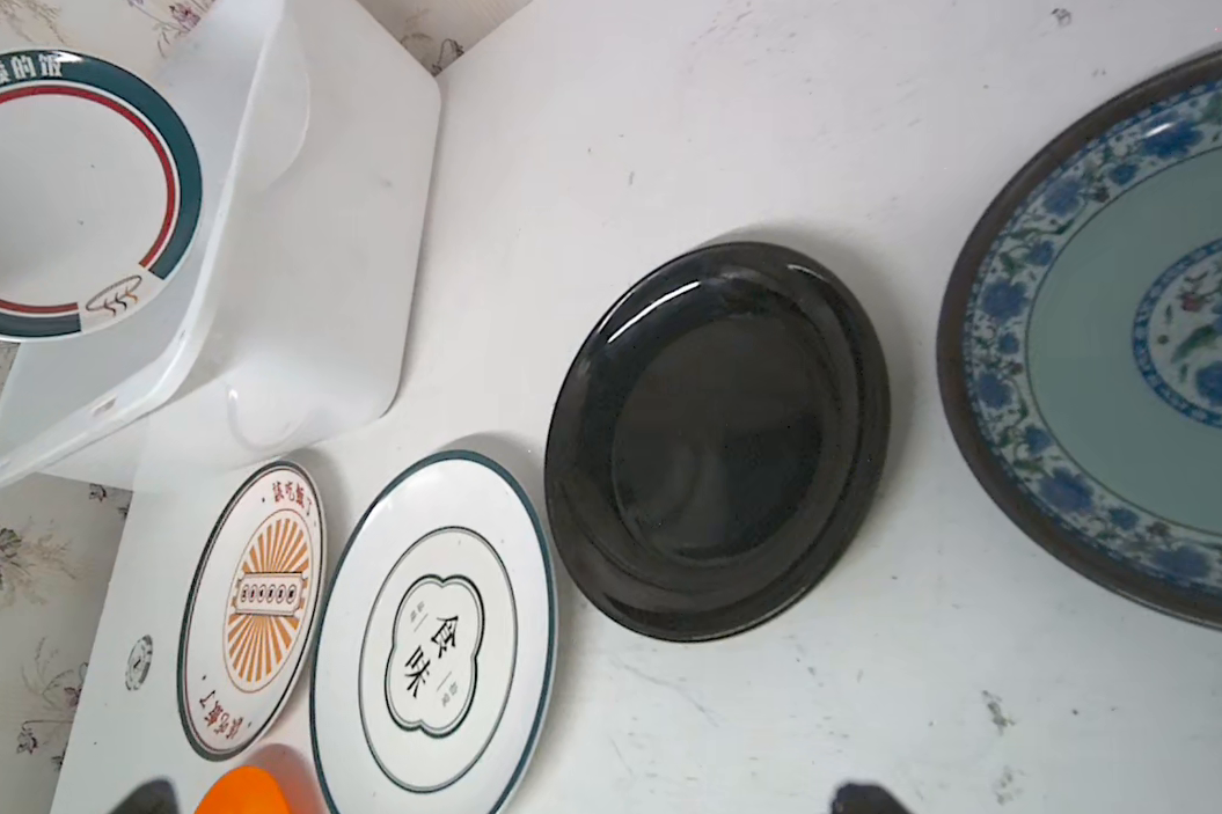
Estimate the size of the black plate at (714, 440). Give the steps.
Physical size ≈ 14.7 cm
Edges: (624, 626), (809, 257)
Size in pixels = √((809 - 624)² + (626 - 257)²) = 413 px
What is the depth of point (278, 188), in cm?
42.8
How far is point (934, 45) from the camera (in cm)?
30.5
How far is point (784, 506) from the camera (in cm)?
27.7
